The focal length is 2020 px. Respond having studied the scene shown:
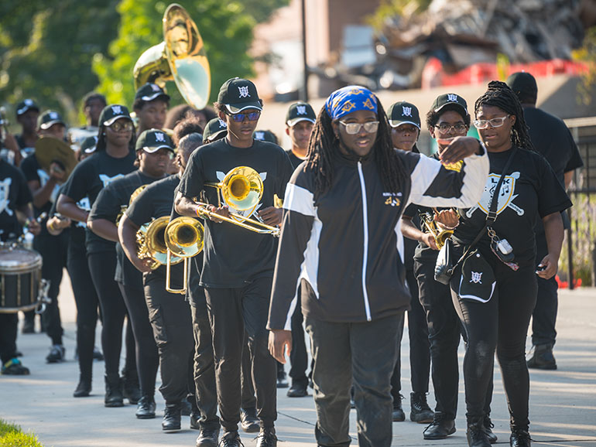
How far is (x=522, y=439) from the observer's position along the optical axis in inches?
450

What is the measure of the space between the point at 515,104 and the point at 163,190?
10.9ft

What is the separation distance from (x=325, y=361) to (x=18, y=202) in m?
10.7

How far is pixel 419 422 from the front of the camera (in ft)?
44.7

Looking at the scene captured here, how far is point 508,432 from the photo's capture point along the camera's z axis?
12742 millimetres

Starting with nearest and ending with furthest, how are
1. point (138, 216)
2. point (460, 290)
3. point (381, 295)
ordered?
point (381, 295) → point (460, 290) → point (138, 216)

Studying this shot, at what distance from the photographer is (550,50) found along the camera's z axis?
200 feet

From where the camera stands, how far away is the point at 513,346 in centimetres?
1145

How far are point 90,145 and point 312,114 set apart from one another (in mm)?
2419

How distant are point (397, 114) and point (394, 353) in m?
4.54

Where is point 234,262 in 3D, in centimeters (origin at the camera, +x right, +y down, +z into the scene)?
(-39, 24, 1226)

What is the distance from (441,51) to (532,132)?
46.6 m

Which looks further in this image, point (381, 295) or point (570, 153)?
point (570, 153)

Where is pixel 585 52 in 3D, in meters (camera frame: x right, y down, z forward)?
(6.48, -3.85, 45.59)

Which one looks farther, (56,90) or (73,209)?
(56,90)

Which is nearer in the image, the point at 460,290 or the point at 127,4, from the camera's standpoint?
the point at 460,290

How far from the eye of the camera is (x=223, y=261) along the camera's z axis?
12.2 metres

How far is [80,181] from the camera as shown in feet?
54.4

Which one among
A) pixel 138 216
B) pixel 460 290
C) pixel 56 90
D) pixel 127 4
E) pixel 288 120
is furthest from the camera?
pixel 56 90

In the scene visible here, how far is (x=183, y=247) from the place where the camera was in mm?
13141

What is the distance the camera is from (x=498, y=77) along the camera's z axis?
48281mm

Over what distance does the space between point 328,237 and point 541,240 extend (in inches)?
257

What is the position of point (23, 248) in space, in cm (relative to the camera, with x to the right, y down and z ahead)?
(-264, 24, 1947)
